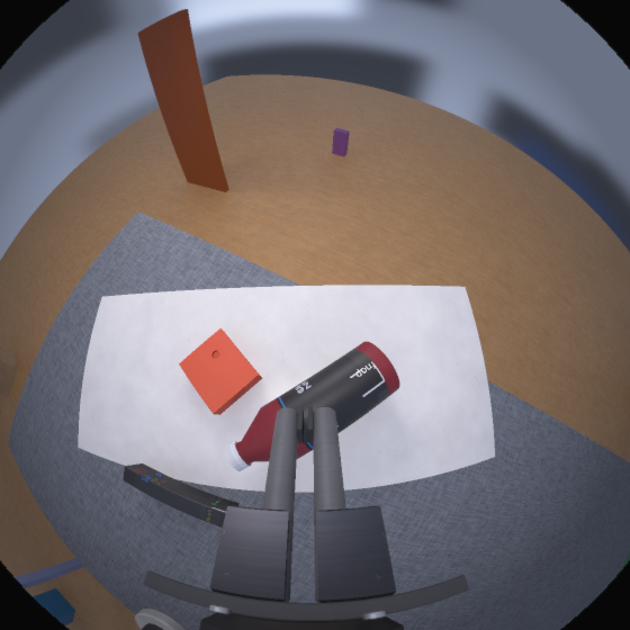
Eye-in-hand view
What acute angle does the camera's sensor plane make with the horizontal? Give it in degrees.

24

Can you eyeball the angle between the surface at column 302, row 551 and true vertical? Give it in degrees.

90

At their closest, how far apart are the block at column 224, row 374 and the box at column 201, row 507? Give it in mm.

103

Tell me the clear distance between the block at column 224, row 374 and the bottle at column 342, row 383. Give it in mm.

32

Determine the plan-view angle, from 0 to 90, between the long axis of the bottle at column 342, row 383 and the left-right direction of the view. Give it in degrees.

33

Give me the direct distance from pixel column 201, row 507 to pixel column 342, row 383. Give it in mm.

203

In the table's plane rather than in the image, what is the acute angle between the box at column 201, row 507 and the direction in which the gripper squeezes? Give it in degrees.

12

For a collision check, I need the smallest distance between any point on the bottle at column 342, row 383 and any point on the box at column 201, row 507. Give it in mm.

51

